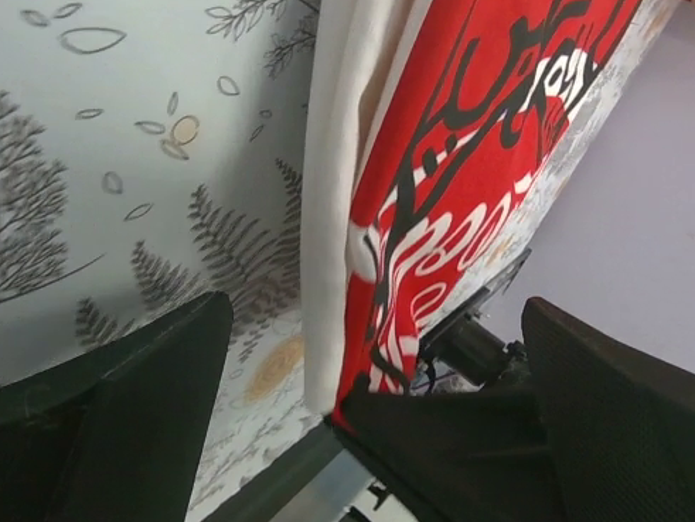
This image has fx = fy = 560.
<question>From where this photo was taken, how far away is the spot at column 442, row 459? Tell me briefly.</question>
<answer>It's 17.6 cm away.</answer>
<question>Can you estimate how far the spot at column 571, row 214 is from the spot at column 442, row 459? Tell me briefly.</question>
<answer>roughly 71.9 cm</answer>
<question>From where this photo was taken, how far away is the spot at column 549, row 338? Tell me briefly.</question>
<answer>12.3 cm or so.</answer>
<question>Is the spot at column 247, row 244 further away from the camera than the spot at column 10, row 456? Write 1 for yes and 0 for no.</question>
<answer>1</answer>
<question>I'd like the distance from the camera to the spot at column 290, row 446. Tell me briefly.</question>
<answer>It's 37.6 cm away.</answer>
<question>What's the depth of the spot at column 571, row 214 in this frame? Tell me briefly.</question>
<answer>That's 81.3 cm.</answer>
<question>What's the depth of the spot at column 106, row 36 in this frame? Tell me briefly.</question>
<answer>9.6 cm or so.</answer>
